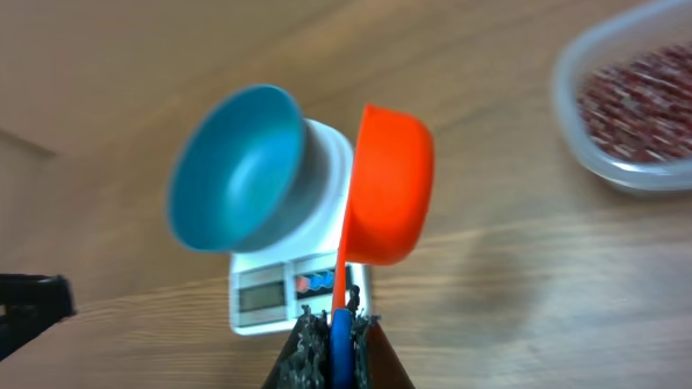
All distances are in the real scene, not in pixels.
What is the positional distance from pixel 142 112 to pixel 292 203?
1.873ft

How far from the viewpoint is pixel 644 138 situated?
0.748 ft

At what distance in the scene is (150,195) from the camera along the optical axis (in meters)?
0.596

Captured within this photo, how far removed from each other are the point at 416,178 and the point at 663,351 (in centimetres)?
21.8

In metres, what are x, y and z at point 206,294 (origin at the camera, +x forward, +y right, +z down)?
(0.445, -0.165, 0.118)

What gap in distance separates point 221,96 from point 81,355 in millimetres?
425

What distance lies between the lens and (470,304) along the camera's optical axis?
291 mm

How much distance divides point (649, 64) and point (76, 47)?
75.2 cm

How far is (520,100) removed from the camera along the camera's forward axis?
1.099 feet

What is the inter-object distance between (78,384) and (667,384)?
636mm

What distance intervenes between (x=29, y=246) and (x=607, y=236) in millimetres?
968

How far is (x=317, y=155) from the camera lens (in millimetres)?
336

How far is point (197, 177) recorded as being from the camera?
40.3 centimetres

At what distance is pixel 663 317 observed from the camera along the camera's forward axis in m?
0.230

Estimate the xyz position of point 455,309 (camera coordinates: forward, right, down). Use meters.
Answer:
(0.295, 0.087, 0.091)

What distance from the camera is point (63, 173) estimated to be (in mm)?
822

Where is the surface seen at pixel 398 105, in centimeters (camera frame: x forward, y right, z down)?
(40.6, 5.7, -9.6)

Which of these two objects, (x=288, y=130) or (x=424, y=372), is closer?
(x=424, y=372)

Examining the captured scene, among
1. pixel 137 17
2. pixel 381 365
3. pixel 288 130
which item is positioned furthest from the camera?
pixel 137 17

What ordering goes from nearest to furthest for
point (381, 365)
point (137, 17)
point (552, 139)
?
point (381, 365) < point (552, 139) < point (137, 17)

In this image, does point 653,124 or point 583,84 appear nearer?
point 653,124

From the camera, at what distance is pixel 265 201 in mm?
408
